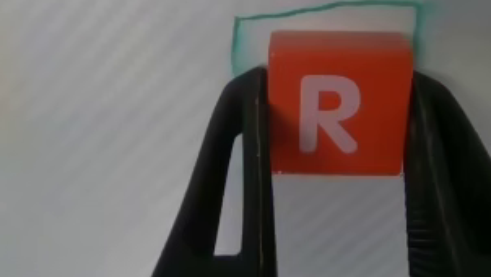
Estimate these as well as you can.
For the orange block at (337, 70), the width is 1.1 inches.
Looking through the camera, the orange block at (337, 70) is about 4.2 inches away.
